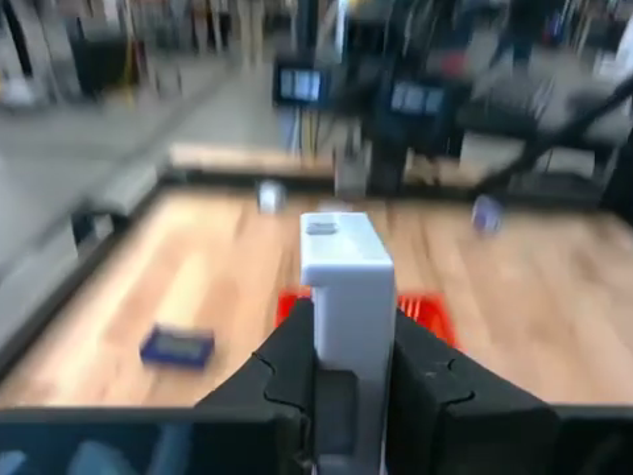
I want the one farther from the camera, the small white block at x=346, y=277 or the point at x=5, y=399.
the point at x=5, y=399
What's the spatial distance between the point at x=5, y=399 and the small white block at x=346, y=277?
~407 millimetres
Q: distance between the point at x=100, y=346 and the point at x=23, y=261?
~1833 millimetres
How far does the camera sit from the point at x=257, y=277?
~515 millimetres
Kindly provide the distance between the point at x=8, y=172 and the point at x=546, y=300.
~3080 millimetres
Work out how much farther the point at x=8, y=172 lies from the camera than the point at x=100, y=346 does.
~2194 millimetres
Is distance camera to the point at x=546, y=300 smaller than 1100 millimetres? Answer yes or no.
yes
